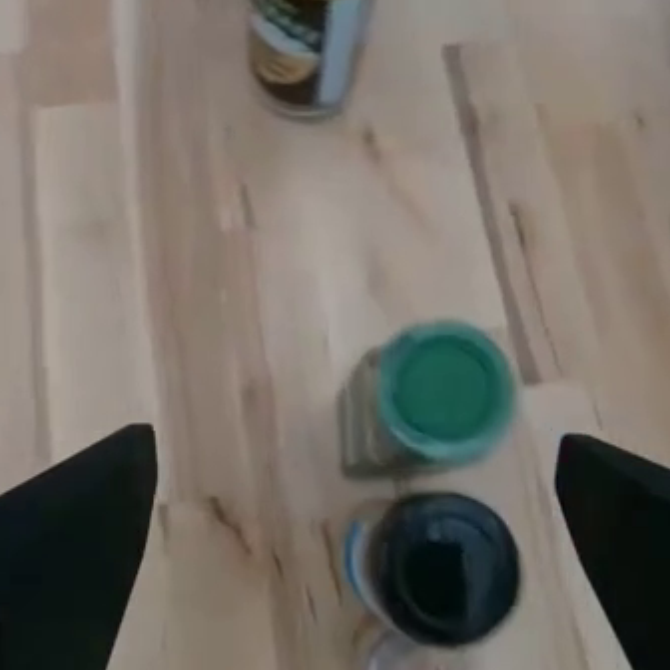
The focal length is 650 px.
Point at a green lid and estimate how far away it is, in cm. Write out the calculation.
Location: (445, 385)
Edge pixels: (445, 322), (445, 461)
Span in the image = 461 − 322 = 139 px
True span ≈ 4.3 cm
Depth = focal length × true span ÷ span in the image = 650 × 4.3 ÷ 139 = 20.1 cm
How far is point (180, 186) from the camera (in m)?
0.328
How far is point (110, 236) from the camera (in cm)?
31.8
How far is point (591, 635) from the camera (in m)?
0.284
